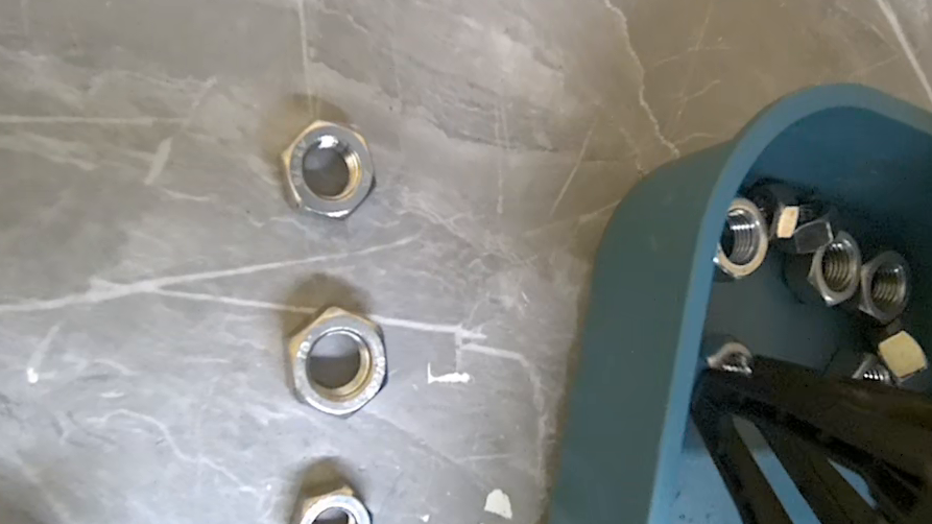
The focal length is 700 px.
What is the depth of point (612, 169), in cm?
21.8
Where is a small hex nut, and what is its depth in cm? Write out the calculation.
Location: (324, 139)
Edge pixels: (282, 169), (373, 169)
Apparent size = 373 - 282 = 91 px
Actual size: about 2.2 cm
Distance from the camera = focal length * actual size / apparent size = 700 * 2.2 / 91 = 16.9 cm
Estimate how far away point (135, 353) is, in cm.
16.5
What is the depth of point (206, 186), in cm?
17.1
